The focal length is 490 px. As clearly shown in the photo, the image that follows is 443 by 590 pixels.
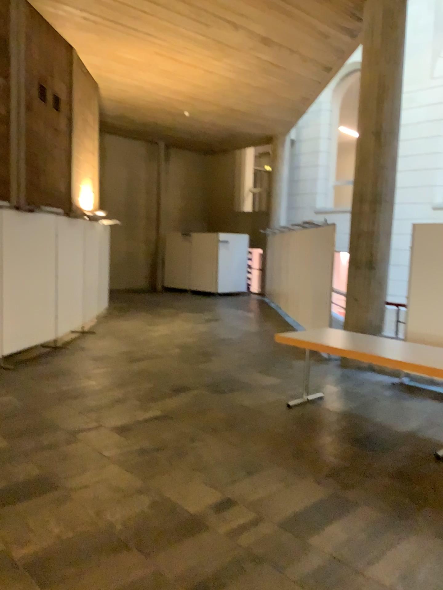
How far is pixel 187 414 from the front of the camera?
179 inches

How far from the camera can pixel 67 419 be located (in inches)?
170

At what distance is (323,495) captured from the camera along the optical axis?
320 cm

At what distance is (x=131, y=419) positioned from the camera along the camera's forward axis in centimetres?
438

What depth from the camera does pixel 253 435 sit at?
414cm

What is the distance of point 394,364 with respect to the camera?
404cm

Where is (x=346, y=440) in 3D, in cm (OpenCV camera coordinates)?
(106, 128, 414)

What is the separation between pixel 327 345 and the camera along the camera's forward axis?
15.0ft

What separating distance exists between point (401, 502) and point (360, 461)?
601mm

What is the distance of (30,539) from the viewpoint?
261 cm

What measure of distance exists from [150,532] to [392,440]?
7.79 feet

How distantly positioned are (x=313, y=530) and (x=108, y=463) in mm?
1531

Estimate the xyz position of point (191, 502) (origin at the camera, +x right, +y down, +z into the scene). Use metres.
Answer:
(-0.18, 1.33, 3.04)

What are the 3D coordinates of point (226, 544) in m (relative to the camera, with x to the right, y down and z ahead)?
(0.03, 1.37, 2.64)

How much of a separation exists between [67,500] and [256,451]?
146 centimetres

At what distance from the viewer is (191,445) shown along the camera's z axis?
3900mm
